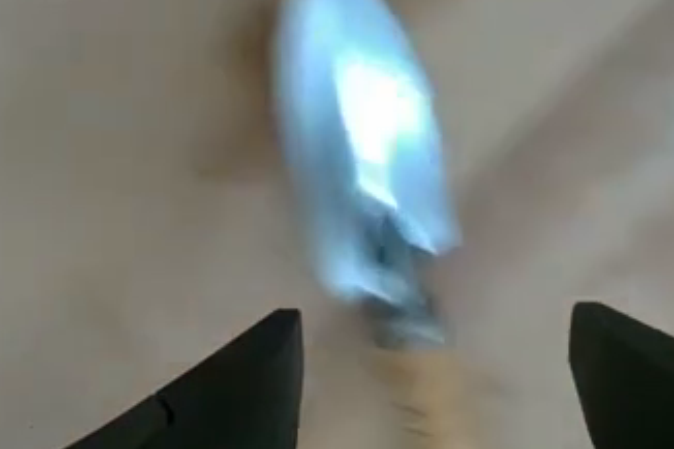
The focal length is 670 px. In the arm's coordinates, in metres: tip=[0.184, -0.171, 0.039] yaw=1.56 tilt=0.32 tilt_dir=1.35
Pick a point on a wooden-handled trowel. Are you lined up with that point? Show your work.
Wooden-handled trowel: at (358, 143)
Spot straight below the gripper: (362, 233)
Gap right in the picture ≈ -0.001 m
Gap up in the picture ≈ 0.020 m
Picture right, in the arm's axes = (cos(yaw), sin(yaw)) = (cos(1.56), sin(1.56)) = (0.011, 1.000)
Picture up, in the arm's axes = (-sin(yaw), cos(yaw)) = (-1.000, 0.011)
Move = gap right · picture right + gap up · picture up = -0.001 · (0.011, 1.000) + 0.020 · (-1.000, 0.011) = (-0.020, -0.001) m
Target = tip + move = (0.184, -0.171) + (-0.020, -0.001) = (0.164, -0.172) m
Distance to move = √((-0.020)² + (-0.001)²) = 0.02002 m
Lined up (within 0.02 m)? 0.02002 ≥ 0.02, so no
